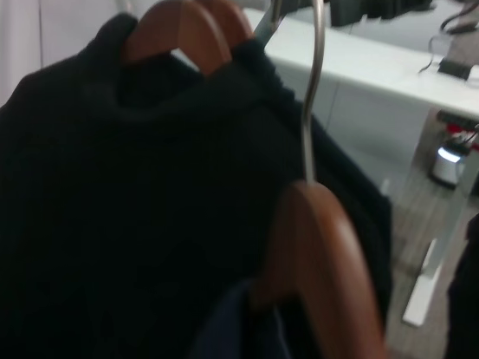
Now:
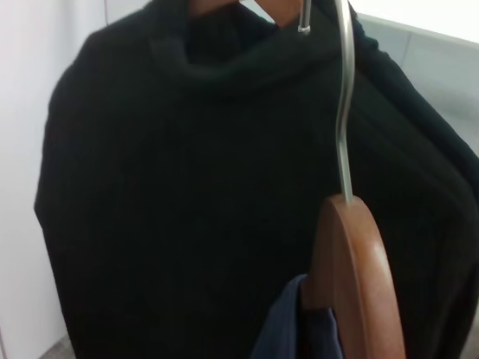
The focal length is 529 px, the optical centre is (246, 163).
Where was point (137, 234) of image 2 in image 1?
[68, 273]
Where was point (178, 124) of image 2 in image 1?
[111, 164]
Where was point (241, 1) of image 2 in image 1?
[172, 51]
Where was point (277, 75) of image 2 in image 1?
[203, 119]
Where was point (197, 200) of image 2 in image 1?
[129, 237]
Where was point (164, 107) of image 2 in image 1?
[96, 148]
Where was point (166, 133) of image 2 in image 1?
[99, 172]
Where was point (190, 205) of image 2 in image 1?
[122, 243]
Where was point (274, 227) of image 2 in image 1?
[201, 261]
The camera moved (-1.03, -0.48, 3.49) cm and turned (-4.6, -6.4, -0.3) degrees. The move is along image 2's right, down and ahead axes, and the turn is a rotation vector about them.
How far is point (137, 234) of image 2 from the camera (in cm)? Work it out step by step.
In image 1: (68, 273)
Lens distortion: small
With the camera's turn undone = (68, 273) rotated by (4.6, 6.4, 0.3) degrees = (133, 226)
Parallax in y = 226 - 234 = -8 px, too small to triangulate
Depth by eye ≈ 54.4 cm
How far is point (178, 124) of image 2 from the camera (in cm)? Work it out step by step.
In image 1: (111, 164)
Lens distortion: small
With the camera's turn undone = (111, 164) rotated by (4.6, 6.4, 0.3) degrees = (172, 121)
Parallax in x = 172 - 178 = -6 px, too small to triangulate
Depth by eye ≈ 46.9 cm
